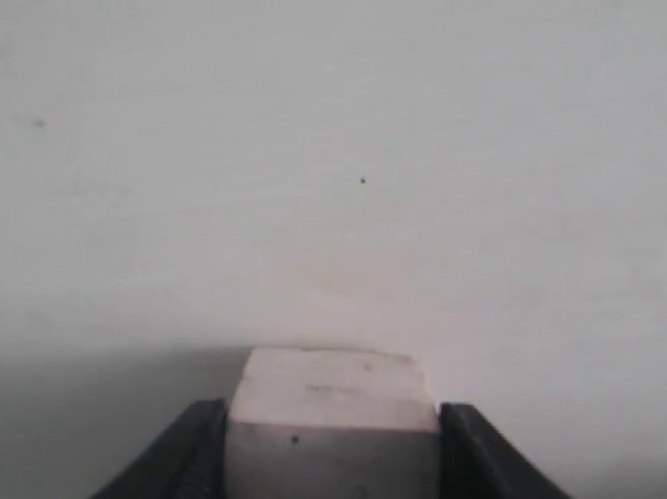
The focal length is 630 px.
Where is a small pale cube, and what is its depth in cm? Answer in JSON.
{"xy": [332, 441], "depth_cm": 9.9}
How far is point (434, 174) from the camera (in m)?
0.147
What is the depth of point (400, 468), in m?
0.111
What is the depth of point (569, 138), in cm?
14.3
